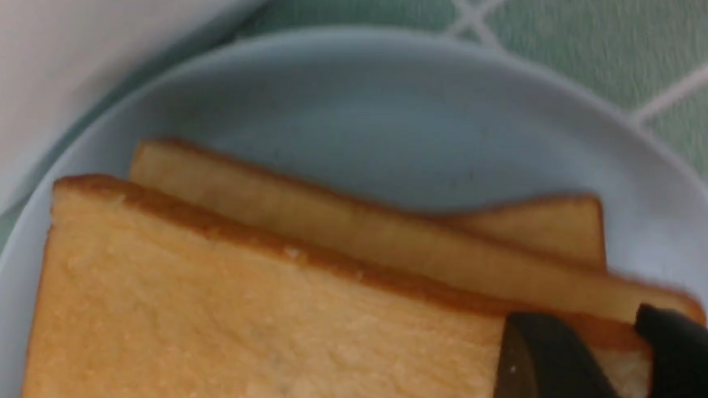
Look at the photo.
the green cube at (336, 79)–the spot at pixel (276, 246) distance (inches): Not in this picture
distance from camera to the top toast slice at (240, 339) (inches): 5.2
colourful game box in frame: No
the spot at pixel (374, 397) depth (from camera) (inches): 5.0
